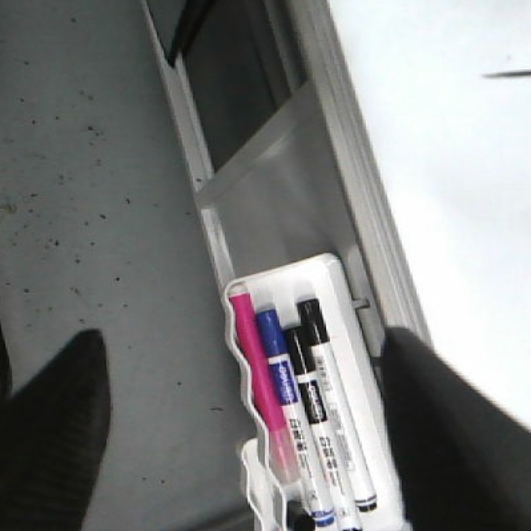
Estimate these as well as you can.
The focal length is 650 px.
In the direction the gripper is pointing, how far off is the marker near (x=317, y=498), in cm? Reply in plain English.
About 23.0 centimetres.
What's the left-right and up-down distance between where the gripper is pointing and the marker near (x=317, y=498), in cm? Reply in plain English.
Jog 4.5 centimetres right and 26.0 centimetres down.
